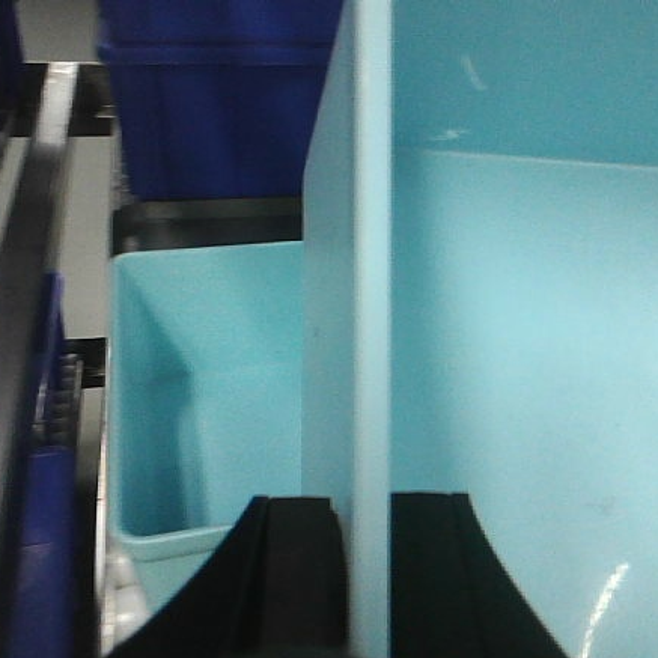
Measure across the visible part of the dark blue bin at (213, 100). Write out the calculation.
Actual span ≈ 15.1 cm
Edge pixels: (212, 197), (214, 45)
Span in the image = √((214 − 212)² + (197 − 45)²) = 152 px
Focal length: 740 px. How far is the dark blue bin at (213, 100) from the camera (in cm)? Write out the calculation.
Distance from the camera = focal length × actual span / span in the image = 740 × 15.1 / 152 = 73.5 cm
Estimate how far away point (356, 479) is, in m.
0.100
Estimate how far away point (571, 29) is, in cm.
20.2
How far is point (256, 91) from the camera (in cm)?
67.4
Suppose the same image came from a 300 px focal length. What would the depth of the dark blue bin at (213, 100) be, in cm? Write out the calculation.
Distance from the camera = focal length × actual span / span in the image = 300 × 15.1 / 152 = 29.8 cm
